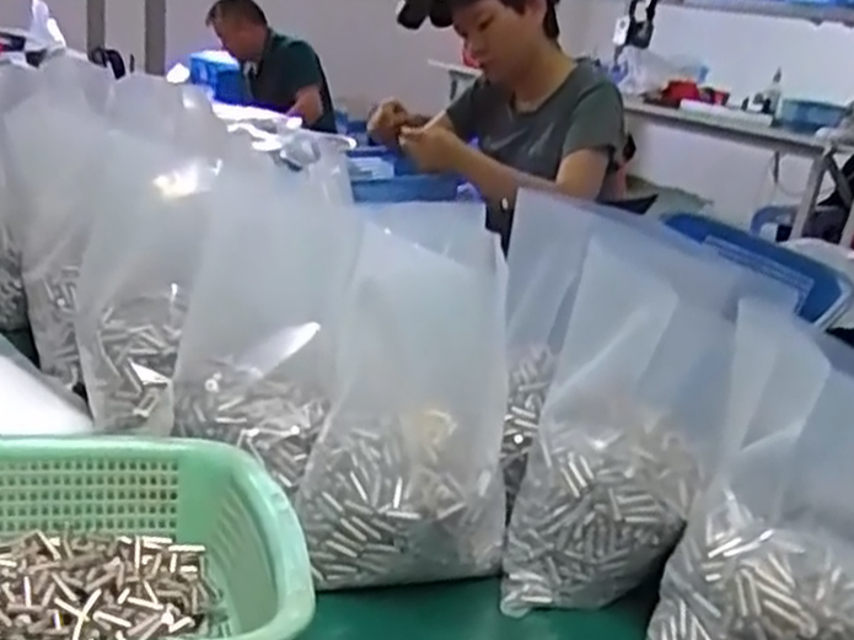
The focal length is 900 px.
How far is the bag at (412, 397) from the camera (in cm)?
57.1
